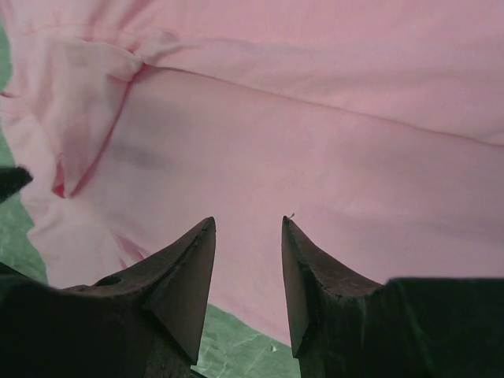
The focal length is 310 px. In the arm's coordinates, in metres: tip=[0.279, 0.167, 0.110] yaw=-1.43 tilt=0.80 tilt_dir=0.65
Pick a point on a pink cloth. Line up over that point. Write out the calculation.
Pink cloth: at (350, 116)
Spot straight below the gripper: (310, 188)
Error right in the picture ≈ 0.027 m
Error up in the picture ≈ 0.054 m
Picture right, in the arm's axes = (cos(yaw), sin(yaw)) = (cos(-1.43), sin(-1.43)) = (0.140, -0.990)
Picture up, in the arm's axes = (-sin(yaw), cos(yaw)) = (0.990, 0.140)
Move = error right × picture right + error up × picture up = 0.027 × (0.140, -0.990) + 0.054 × (0.990, 0.140) = (0.057, -0.019) m
New position = tip + move = (0.279, 0.167) + (0.057, -0.019) = (0.336, 0.148) m
Distance to move = √(0.057² + (-0.019)²) = 0.060 m
Lined up before the move (within 0.02 m)? 0.060 ≥ 0.02, so no
